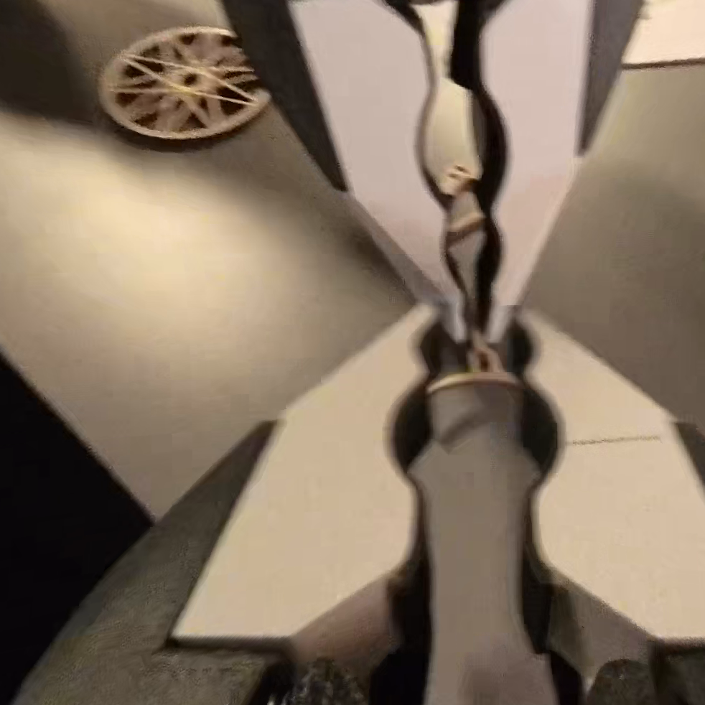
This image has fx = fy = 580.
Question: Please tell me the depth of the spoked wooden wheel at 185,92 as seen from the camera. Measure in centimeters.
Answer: The depth is 26 cm.

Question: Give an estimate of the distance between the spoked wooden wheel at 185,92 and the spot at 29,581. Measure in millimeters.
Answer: About 218 mm.

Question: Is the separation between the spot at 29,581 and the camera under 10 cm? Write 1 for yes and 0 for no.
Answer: 0

